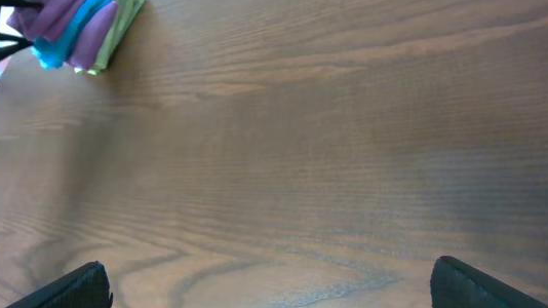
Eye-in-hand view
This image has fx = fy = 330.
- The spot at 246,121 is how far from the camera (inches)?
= 14
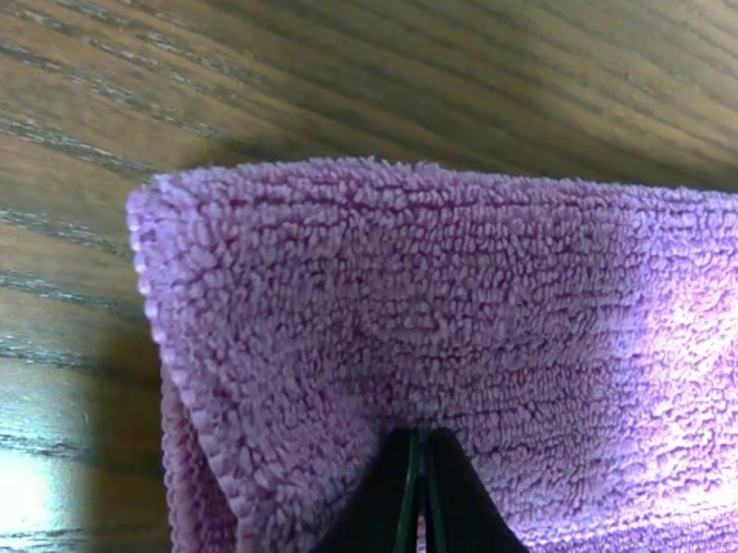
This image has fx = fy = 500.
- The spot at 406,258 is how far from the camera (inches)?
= 4
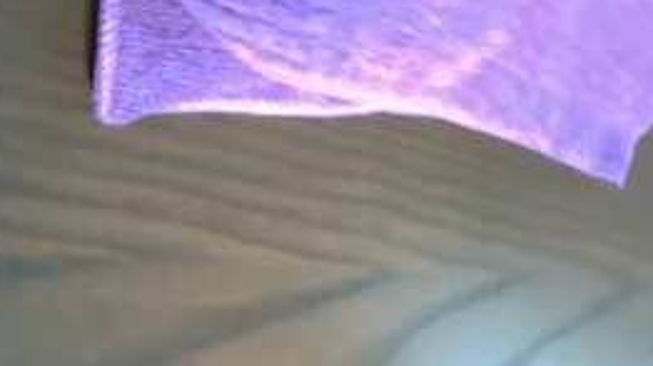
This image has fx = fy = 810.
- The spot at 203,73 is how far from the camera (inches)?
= 9
